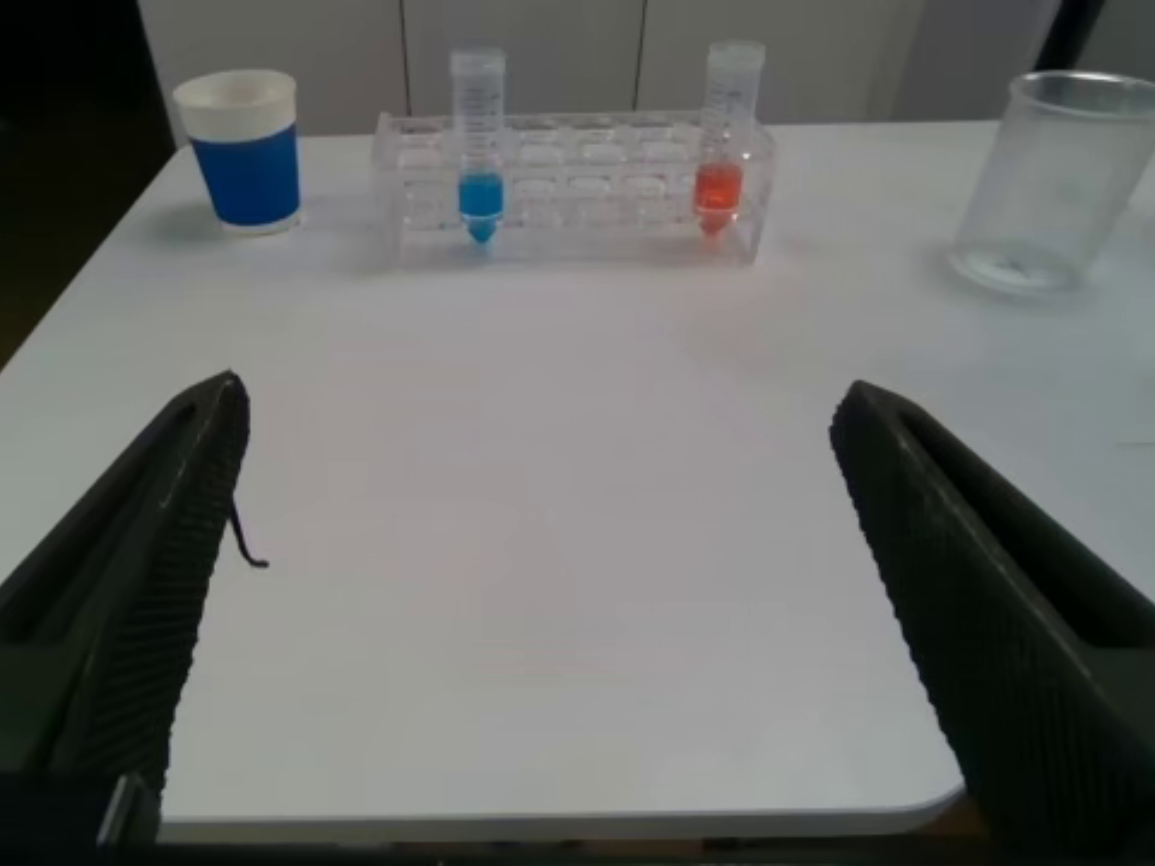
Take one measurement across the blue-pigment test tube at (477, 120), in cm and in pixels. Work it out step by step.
Physical span ≈ 10.9 cm
Endpoints: (477, 49), (477, 241)
Apparent span = 241 − 49 = 192 px
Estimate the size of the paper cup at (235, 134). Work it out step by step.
Physical span ≈ 10.7 cm
Endpoints: (233, 70), (240, 231)
Apparent span = √((240 − 233)² + (231 − 70)²) = 161 px
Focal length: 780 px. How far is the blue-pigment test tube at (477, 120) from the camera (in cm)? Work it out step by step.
Depth = focal length × physical span ÷ apparent span = 780 × 10.9 ÷ 192 = 44.3 cm
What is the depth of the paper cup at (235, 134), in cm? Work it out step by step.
Depth = focal length × physical span ÷ apparent span = 780 × 10.7 ÷ 161 = 51.8 cm
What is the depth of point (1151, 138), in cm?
40.1
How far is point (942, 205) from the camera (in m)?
0.551
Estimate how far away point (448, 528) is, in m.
0.329
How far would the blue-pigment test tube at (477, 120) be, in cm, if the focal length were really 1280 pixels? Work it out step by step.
Depth = focal length × physical span ÷ apparent span = 1280 × 10.9 ÷ 192 = 72.7 cm
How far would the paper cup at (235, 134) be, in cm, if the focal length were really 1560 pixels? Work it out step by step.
Depth = focal length × physical span ÷ apparent span = 1560 × 10.7 ÷ 161 = 103.7 cm
